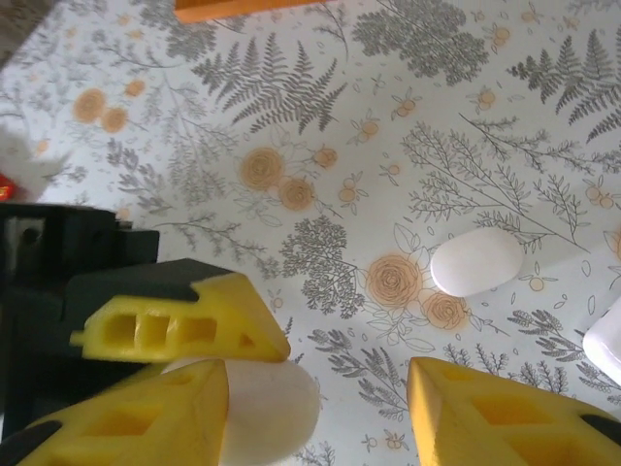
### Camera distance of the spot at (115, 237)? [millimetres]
approx. 155 millimetres

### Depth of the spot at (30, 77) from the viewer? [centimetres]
approx. 42.7 centimetres

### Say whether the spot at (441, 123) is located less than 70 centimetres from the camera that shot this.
yep

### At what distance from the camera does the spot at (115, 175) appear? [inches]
approx. 14.5 inches

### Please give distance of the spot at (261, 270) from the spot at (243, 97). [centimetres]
approx. 16.5 centimetres

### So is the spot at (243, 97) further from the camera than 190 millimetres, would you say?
yep

